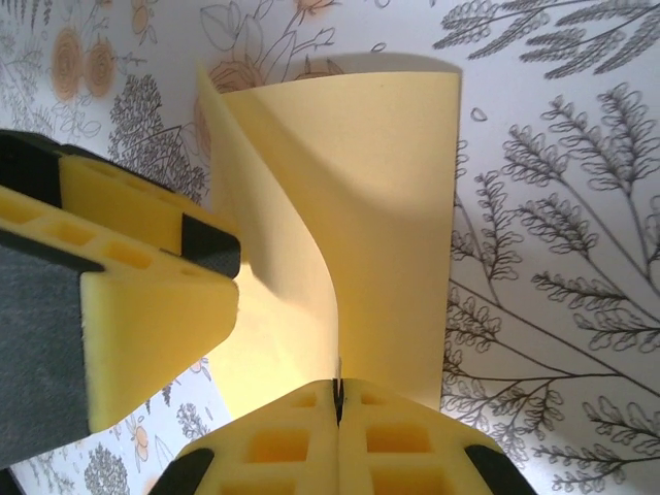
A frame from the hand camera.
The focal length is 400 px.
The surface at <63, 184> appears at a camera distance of 0.123 m.
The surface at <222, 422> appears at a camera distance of 0.164 m.
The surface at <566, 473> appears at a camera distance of 0.091 m.
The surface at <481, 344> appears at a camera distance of 0.101 m.
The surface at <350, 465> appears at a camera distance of 0.058 m.
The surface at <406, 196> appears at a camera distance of 0.108 m.
